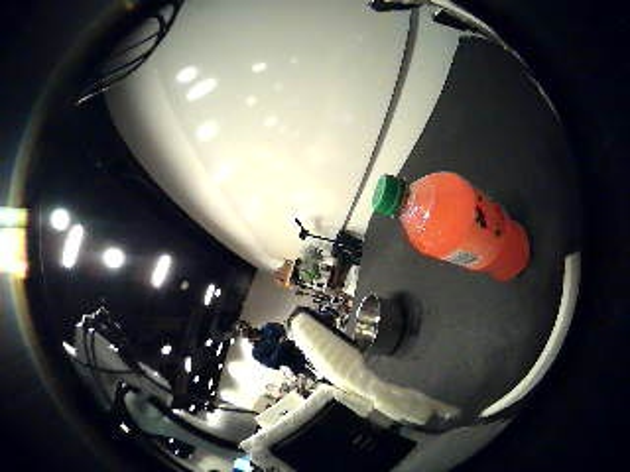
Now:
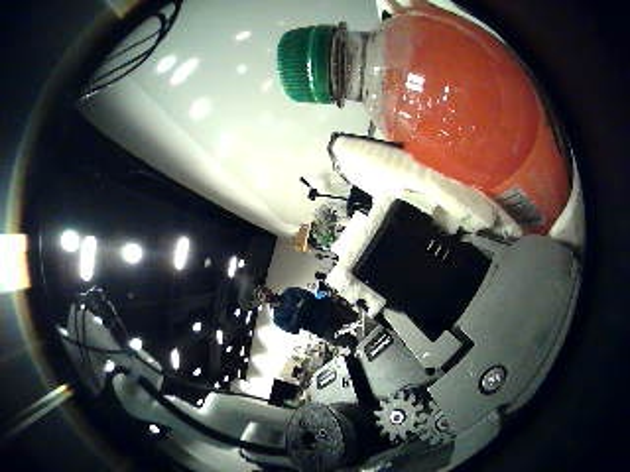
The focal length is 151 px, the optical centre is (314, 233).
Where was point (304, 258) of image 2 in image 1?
[284, 293]
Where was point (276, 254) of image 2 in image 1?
[255, 287]
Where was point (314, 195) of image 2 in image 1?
[304, 235]
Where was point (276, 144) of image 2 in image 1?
[278, 186]
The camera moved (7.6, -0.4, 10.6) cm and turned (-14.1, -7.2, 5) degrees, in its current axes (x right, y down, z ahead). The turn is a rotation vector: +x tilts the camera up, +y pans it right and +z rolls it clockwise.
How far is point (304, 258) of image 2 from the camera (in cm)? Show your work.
In image 1: (284, 293)
Lens distortion: small
Corrected for the turn = (284, 293) rotated by (14.1, 7.2, -5) degrees = (308, 254)
Parallax in x = 308 - 304 = 4 px, too small to triangulate
Depth by eye ≈ 697.2 cm
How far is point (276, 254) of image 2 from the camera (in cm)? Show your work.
In image 1: (255, 287)
Lens distortion: small
Corrected for the turn = (255, 287) rotated by (14.1, 7.2, -5) degrees = (281, 250)
Parallax in x = 281 - 276 = 5 px, too small to triangulate
Depth by eye ≈ 728.6 cm
